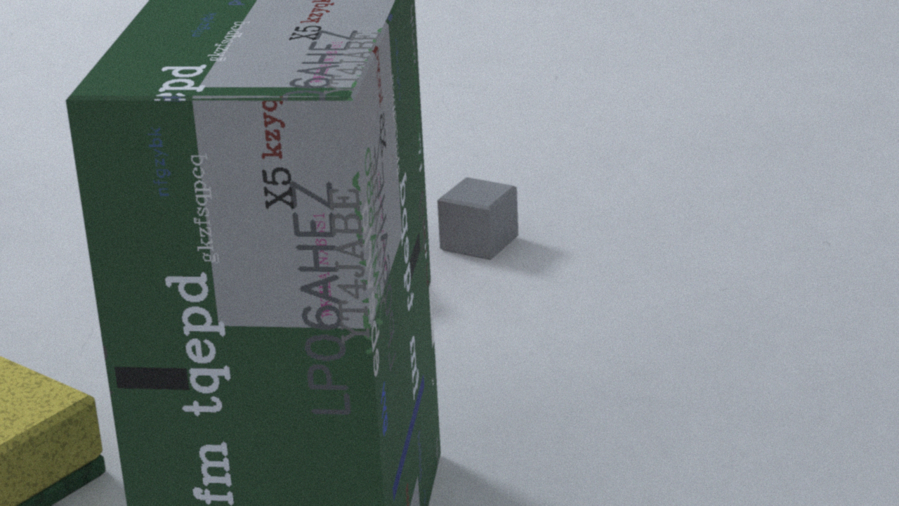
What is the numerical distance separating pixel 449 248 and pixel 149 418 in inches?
9.63

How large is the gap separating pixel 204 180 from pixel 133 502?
0.309ft

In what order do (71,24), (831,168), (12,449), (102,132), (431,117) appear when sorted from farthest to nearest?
(71,24) → (431,117) → (831,168) → (12,449) → (102,132)

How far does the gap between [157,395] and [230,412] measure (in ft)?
0.060

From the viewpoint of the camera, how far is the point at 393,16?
454mm

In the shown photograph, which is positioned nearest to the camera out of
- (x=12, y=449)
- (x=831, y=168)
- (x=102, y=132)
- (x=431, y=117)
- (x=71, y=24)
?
(x=102, y=132)

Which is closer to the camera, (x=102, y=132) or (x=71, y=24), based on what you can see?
(x=102, y=132)

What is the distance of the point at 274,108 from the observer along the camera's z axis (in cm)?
40.5

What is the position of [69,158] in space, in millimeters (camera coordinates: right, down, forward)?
(-163, -41, 776)

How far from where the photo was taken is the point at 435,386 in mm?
538

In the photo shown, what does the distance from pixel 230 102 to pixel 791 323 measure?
0.274 meters

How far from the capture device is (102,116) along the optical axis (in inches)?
16.20

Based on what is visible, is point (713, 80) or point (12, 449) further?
point (713, 80)

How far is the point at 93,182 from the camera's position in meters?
0.419

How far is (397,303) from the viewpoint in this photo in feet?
1.528

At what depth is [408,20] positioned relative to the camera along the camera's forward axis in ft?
1.568

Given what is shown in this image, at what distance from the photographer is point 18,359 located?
2.032 ft

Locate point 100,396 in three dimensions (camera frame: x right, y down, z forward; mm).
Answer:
(-115, 47, 594)

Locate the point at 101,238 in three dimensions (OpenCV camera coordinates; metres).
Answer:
(-0.082, -0.003, 0.426)

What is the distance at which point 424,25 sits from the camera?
0.907 m

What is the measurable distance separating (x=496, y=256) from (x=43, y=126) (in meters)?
0.249

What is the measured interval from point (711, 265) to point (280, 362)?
0.262 meters

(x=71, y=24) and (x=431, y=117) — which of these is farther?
(x=71, y=24)
